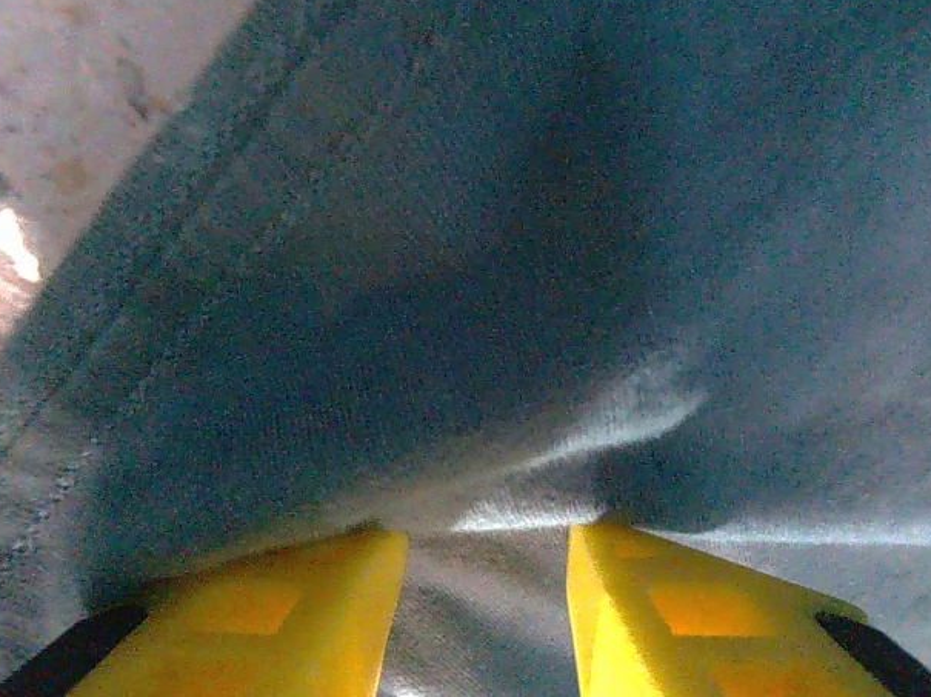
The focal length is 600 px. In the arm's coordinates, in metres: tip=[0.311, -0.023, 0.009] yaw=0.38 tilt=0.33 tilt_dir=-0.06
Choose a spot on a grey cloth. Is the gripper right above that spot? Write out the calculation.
Grey cloth: pixel (496, 254)
Where the gripper would land: (475, 545)
Gap right in the picture ~ 0.004 m
Gap up in the picture ~ 0.049 m
Picture right, in the arm's axes = (cos(yaw), sin(yaw)) = (cos(0.38), sin(0.38)) = (0.929, 0.371)
Picture up, in the arm's axes = (-sin(yaw), cos(yaw)) = (-0.371, 0.929)
Move = gap right * picture right + gap up * picture up = 0.004 * (0.929, 0.371) + 0.049 * (-0.371, 0.929) = (-0.014, 0.047) m
New position = tip + move = (0.311, -0.023) + (-0.014, 0.047) = (0.297, 0.024) m
Distance to move = sqrt((-0.014)**2 + 0.047**2) = 0.049 m
Lined up (within 0.02 m)? 0.049 >= 0.02, so no
